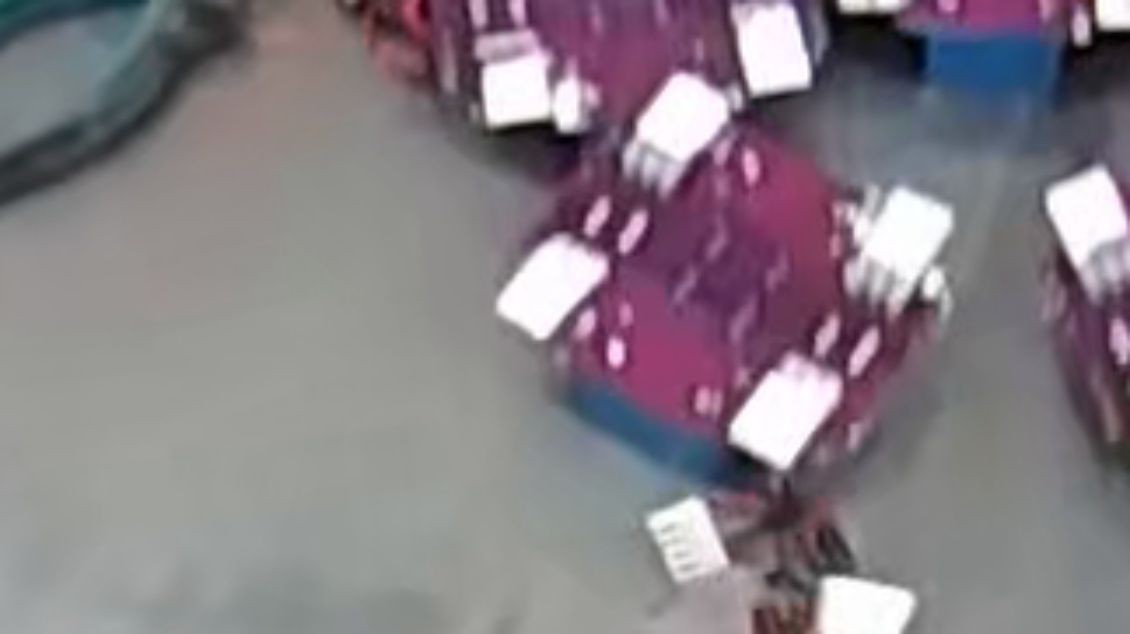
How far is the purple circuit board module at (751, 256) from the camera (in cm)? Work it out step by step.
Edge pixels: (562, 189), (890, 392)
True size ≈ 9.8 cm
Size in pixels = √((890 - 562)² + (392 - 189)²) = 386 px
Focal length ≈ 2590 px
Distance = focal length × true size / size in pixels = 2590 × 9.8 / 386 = 65.8 cm
